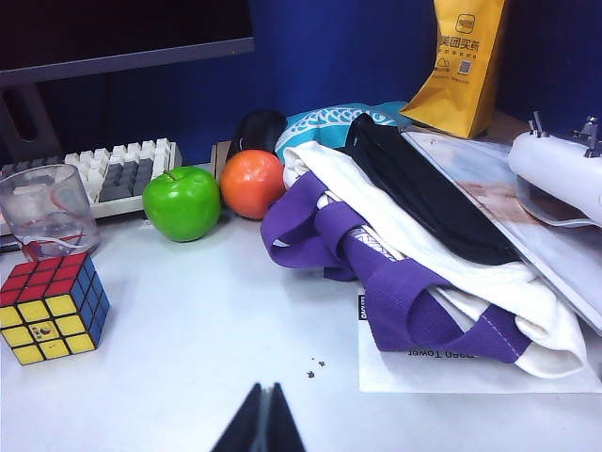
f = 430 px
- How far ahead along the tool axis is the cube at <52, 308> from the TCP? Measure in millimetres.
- 166 mm
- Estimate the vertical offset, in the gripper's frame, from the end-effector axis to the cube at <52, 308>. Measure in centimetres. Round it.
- down 13 cm
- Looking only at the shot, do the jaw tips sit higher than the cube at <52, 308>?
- no
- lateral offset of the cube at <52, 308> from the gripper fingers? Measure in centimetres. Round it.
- left 18 cm
